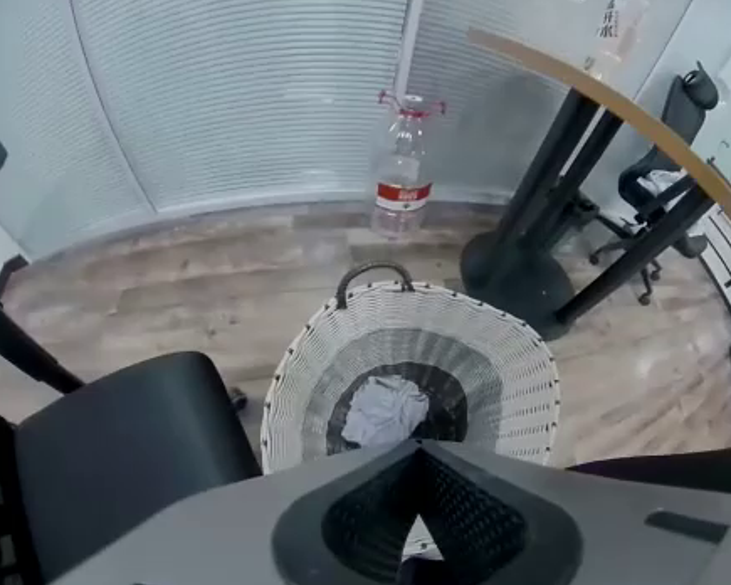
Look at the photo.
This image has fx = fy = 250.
What distance separates the clothes at column 380, row 407 from the camera? Answer in a sentence.
The distance between the lens and the clothes at column 380, row 407 is 60.1cm.
What's the distance from my viewpoint to the spot at pixel column 489, row 316? Answer in a sentence.
Seen from the camera, the spot at pixel column 489, row 316 lies at a depth of 40.1cm.
the depth at the spot at pixel column 521, row 145? Answer in a sentence.
The distance from the camera to the spot at pixel column 521, row 145 is 97.4cm.
What's the straight distance from the spot at pixel column 251, row 118 over to the clothes at column 380, row 407? Answer in a sentence.
The actual distance between the spot at pixel column 251, row 118 and the clothes at column 380, row 407 is close to 108.1cm.
